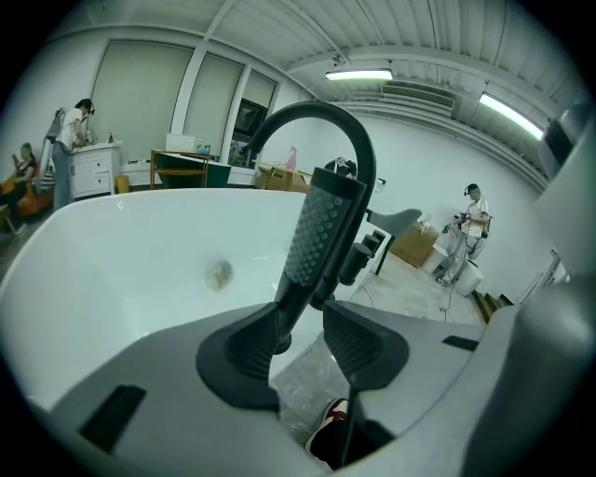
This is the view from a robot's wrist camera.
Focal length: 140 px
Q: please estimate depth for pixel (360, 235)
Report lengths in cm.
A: Around 83 cm.
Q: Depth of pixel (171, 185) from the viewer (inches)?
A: 55 in from the camera.
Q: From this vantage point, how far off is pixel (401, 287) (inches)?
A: About 51 in from the camera.
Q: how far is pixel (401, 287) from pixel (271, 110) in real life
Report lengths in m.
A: The distance is about 3.87 m.
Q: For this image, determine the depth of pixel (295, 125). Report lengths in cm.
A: That's 288 cm.
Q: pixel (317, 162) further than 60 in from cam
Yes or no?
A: Yes.
